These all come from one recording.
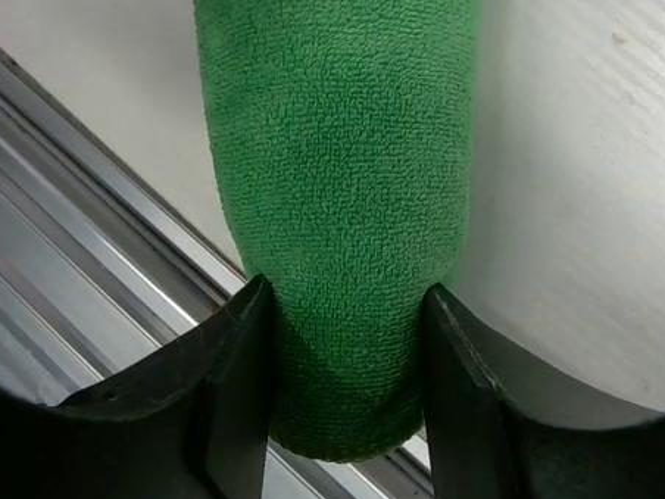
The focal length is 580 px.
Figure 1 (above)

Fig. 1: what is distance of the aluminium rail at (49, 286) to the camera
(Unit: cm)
23 cm
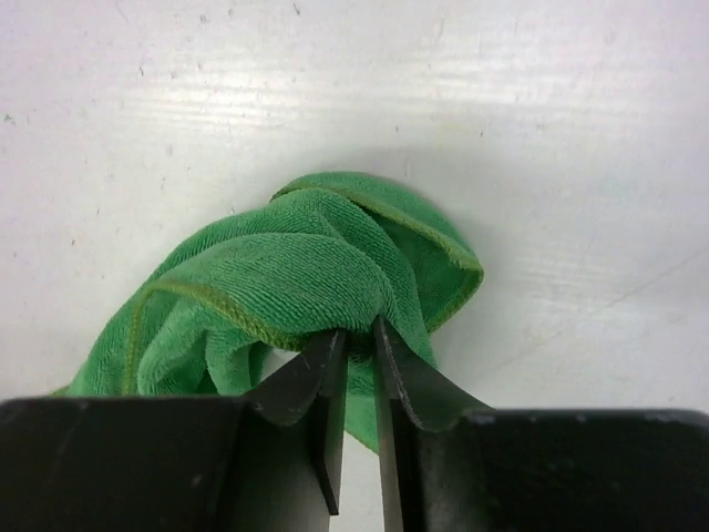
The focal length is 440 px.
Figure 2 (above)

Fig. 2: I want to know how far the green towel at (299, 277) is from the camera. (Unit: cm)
14 cm
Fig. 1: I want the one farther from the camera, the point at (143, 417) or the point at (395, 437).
the point at (395, 437)
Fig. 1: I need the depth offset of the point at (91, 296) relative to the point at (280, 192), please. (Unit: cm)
10 cm
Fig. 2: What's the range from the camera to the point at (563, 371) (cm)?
20 cm
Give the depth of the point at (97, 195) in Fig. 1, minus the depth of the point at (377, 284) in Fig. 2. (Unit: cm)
7 cm
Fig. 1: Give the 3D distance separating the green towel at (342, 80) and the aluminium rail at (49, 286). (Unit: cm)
16 cm
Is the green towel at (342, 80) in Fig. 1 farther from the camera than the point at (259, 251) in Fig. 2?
no
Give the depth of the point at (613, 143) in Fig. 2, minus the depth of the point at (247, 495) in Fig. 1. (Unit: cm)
7 cm
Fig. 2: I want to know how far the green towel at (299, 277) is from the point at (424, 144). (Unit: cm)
9 cm
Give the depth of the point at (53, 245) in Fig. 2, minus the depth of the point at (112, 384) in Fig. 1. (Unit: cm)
16 cm
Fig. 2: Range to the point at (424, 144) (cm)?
19 cm
